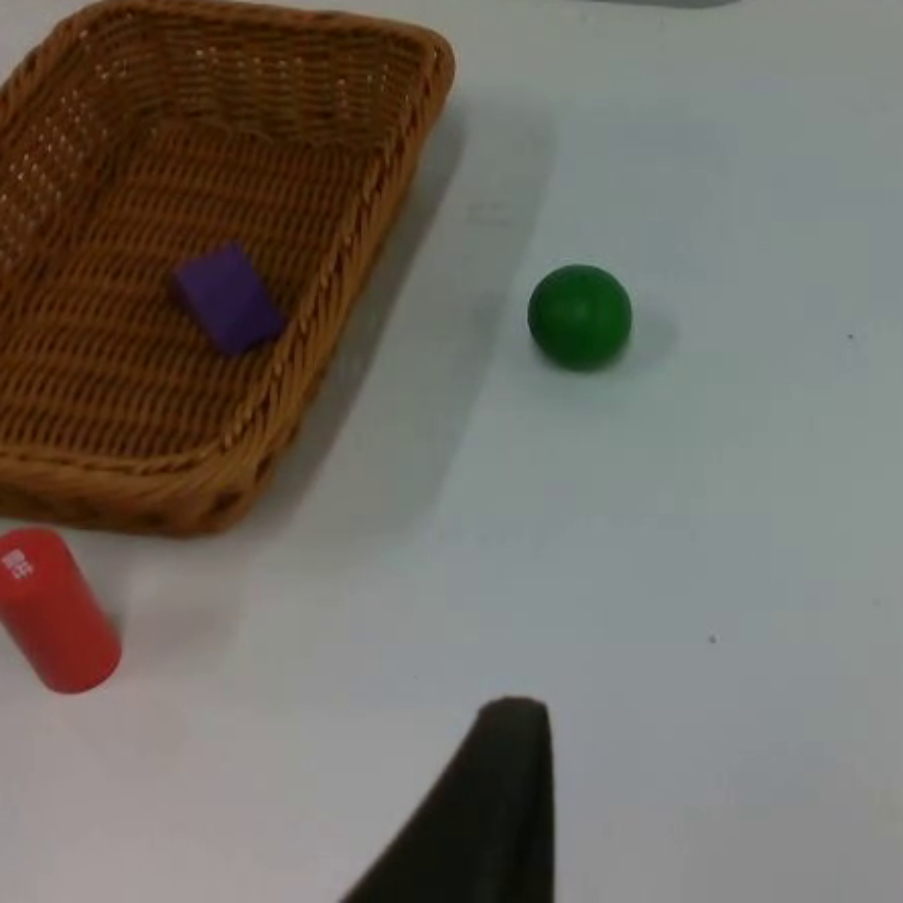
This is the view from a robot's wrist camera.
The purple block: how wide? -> Around 1.2 inches.
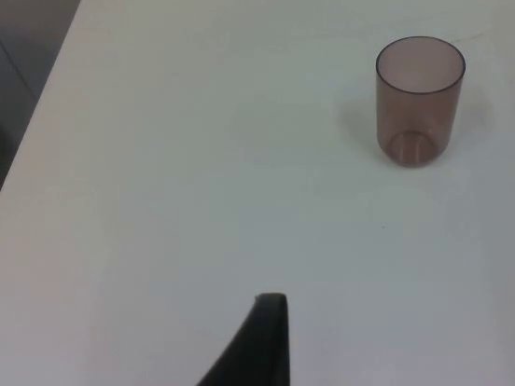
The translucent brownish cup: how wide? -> Around 2.5 inches.
